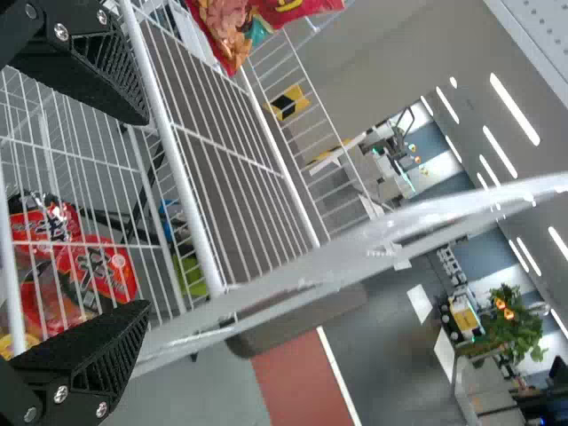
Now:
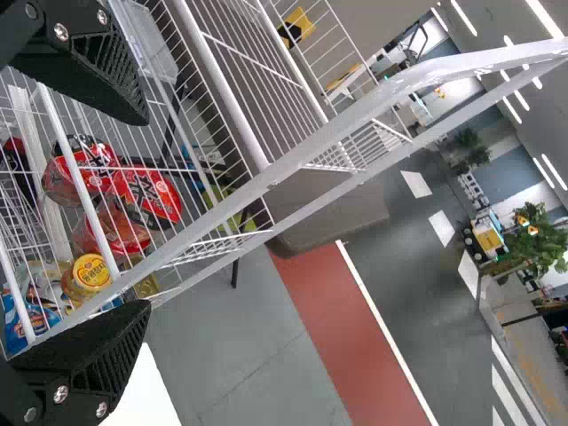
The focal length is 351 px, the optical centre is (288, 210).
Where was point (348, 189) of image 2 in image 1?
[319, 295]
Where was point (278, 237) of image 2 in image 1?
[240, 335]
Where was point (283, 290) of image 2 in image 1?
[248, 366]
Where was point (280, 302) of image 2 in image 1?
[244, 379]
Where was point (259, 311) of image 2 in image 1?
[218, 390]
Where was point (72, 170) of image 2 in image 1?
[4, 246]
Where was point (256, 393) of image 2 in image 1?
out of view
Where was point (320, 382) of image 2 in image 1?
out of view
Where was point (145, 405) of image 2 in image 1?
out of view
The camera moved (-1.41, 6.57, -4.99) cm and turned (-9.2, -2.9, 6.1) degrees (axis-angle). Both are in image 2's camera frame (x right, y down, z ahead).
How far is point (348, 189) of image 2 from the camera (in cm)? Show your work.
In image 1: (319, 295)
Lens distortion: small
With the camera's turn undone = (319, 295) rotated by (9.2, 2.9, -6.1) degrees = (342, 233)
Disparity in y = 233 - 189 = 44 px
Pixels from centre = 233 - 210 = 23 px
Depth = (focal length * move down - pixels from centre * move ahead) / disparity = (351 * 6.57 - 23 * (-4.99)) / 44 = (2306.07 - (-114.77)) / 44 = 2420.84 / 44 = 55.0 cm
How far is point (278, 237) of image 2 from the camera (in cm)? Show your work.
In image 1: (240, 335)
Lens distortion: small
With the camera's turn undone = (240, 335) rotated by (9.2, 2.9, -6.1) degrees = (270, 277)
Disparity in y = 277 - 237 = 40 px
Pixels from centre = 277 - 210 = 67 px
Depth = (focal length * move down - pixels from centre * move ahead) / disparity = (351 * 6.57 - 67 * (-4.99)) / 40 = (2306.07 - (-334.33)) / 40 = 2640.4 / 40 = 66.0 cm
